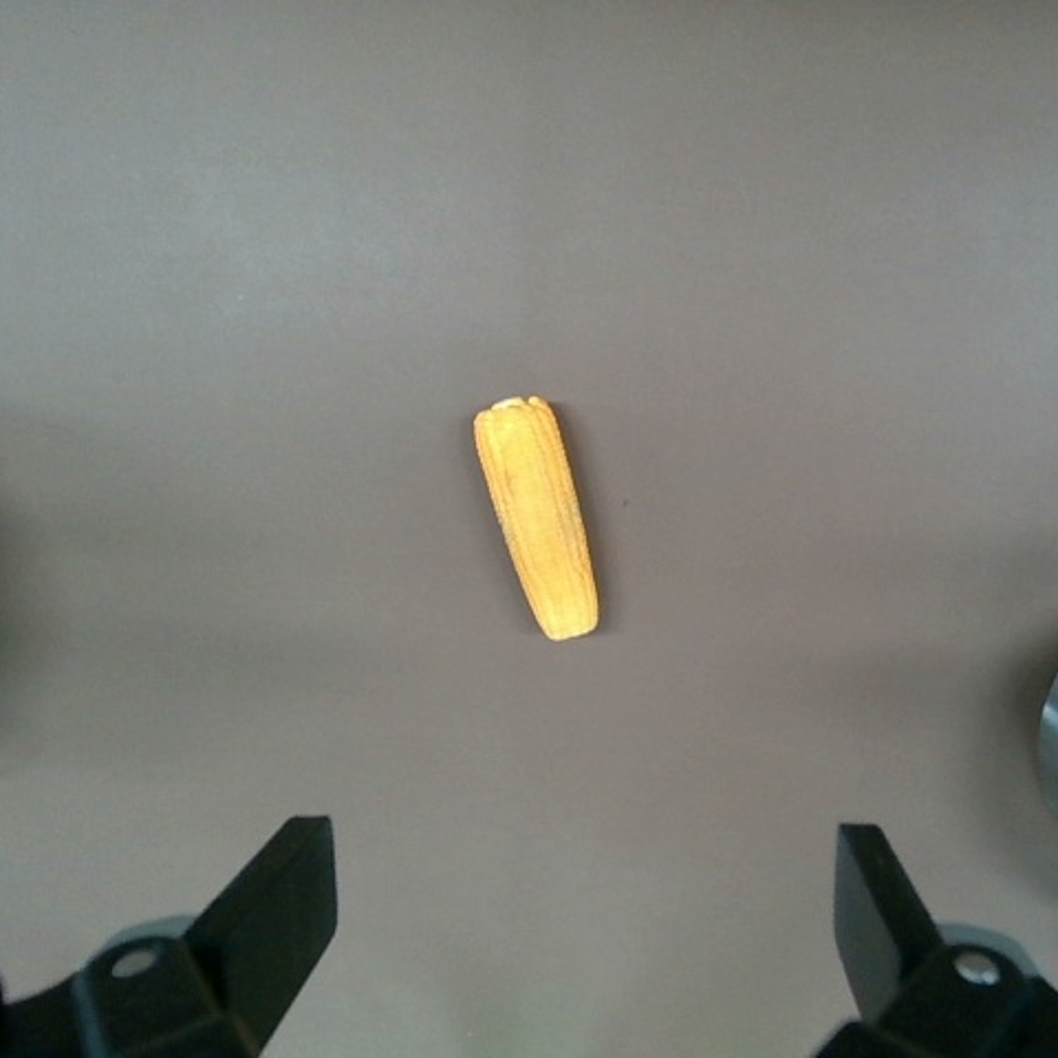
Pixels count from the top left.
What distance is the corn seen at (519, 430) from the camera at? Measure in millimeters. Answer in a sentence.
Looking through the camera, the corn seen at (519, 430) is about 514 millimeters away.
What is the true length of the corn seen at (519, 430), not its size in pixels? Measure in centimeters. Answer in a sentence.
From one end to the other, the corn seen at (519, 430) is roughly 15.6 centimeters.
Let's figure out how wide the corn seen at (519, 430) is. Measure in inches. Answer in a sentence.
The width across the corn seen at (519, 430) works out to 1.9 inches.
